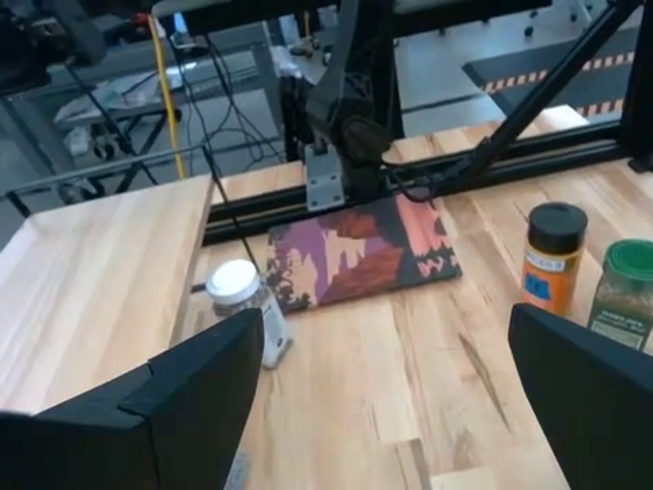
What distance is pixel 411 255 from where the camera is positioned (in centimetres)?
49.8

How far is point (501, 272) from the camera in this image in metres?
0.46

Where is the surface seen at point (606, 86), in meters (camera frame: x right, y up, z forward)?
(1.477, 0.838, 2.232)

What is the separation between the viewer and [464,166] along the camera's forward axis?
571 mm

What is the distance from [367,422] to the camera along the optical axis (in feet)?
1.21

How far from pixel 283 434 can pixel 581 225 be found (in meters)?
0.30

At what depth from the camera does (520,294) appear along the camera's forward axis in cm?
43.3

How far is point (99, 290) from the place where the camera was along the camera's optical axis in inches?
13.55

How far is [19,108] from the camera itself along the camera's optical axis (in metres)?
2.21

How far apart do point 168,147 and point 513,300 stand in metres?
2.78

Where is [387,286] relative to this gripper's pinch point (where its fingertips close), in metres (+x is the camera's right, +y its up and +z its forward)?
(0.049, -0.024, 0.363)

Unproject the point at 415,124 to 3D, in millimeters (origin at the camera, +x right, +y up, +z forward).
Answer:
(495, 665, 2419)

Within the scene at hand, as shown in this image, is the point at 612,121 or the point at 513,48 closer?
the point at 612,121

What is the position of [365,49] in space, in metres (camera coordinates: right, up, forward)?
(0.045, 0.224, 0.504)

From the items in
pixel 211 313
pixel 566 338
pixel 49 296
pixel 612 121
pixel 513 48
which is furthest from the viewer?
pixel 513 48

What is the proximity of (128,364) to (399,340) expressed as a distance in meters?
0.24

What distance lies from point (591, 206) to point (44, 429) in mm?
583

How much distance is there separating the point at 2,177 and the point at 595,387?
12.086 ft

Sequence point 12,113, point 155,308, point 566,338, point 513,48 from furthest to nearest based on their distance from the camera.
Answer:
point 513,48, point 12,113, point 155,308, point 566,338

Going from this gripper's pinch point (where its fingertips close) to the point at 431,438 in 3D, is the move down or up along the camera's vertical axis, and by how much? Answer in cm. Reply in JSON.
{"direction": "down", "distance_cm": 13.5}

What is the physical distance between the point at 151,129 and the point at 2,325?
115.88 inches

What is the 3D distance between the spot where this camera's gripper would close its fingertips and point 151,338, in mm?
229

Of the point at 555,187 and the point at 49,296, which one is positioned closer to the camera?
the point at 49,296

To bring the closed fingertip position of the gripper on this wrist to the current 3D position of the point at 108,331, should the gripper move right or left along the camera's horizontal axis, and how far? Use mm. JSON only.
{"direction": "left", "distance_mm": 165}

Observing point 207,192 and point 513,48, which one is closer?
point 207,192

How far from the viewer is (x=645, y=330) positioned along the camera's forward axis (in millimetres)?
312

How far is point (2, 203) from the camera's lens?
2.76m
